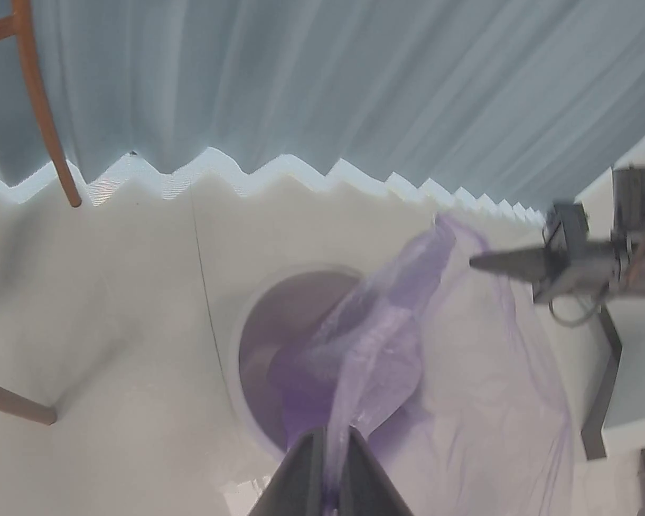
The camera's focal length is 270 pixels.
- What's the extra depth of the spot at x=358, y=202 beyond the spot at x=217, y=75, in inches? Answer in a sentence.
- Depth-wise, the spot at x=358, y=202 exceeds the spot at x=217, y=75 by 13.4 inches.
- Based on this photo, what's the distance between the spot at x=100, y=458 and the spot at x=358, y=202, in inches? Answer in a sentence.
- distance from the spot at x=100, y=458 to the spot at x=358, y=202 is roughly 33.3 inches
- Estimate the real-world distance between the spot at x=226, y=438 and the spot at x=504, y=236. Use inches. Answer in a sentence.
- Going straight from the spot at x=226, y=438 to the spot at x=504, y=236 covers 53.0 inches.
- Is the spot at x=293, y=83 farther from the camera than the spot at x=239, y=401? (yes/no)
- Yes.
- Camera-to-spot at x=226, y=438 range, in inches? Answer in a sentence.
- Relative to the camera, the spot at x=226, y=438 sits at a depth of 14.3 inches.
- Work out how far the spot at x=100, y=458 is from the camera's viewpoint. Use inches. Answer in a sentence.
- Measured from the camera, the spot at x=100, y=458 is 10.5 inches away.
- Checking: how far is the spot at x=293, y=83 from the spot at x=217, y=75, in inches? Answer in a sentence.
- The distance from the spot at x=293, y=83 to the spot at x=217, y=75 is 6.1 inches.
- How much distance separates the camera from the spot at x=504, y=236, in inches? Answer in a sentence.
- From the look of it, the spot at x=504, y=236 is 45.4 inches from the camera.
